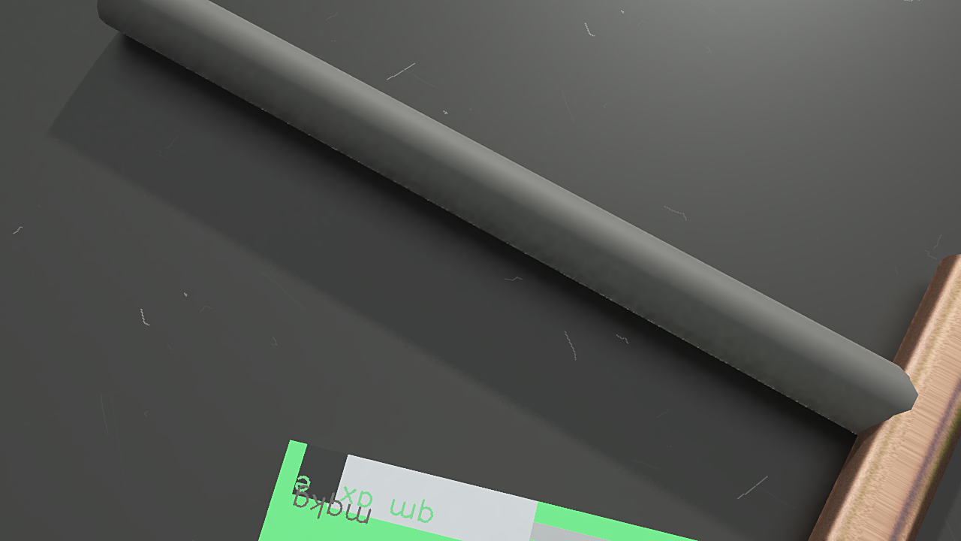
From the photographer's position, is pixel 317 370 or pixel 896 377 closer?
pixel 896 377

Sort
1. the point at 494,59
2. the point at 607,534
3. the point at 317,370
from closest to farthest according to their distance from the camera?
the point at 607,534 < the point at 317,370 < the point at 494,59

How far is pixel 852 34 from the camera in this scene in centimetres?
40.9

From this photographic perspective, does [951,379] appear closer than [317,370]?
Yes

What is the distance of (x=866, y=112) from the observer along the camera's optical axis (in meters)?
0.396

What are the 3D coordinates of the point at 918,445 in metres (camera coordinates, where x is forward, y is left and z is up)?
(0.322, -0.129, -0.052)

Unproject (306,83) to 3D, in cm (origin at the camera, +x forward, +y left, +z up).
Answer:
(36.9, 5.9, 6.3)

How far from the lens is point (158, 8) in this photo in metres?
0.381

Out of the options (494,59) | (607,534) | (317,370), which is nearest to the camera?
(607,534)

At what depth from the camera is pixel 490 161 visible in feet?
1.179

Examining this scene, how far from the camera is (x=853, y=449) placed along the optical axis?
1.095 feet

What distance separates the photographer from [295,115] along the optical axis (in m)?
0.373

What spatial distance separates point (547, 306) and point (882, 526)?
0.123 metres

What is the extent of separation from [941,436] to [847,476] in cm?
3.0

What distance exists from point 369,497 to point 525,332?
7.6 cm

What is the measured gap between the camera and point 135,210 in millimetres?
379

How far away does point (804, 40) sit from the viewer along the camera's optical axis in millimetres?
408

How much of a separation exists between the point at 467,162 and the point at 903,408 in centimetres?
15.5

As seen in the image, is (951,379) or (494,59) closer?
(951,379)

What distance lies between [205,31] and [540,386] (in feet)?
0.548

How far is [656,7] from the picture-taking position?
0.413 meters

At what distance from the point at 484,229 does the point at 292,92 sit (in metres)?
0.080

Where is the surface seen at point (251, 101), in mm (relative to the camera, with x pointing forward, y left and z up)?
(381, 79, 59)
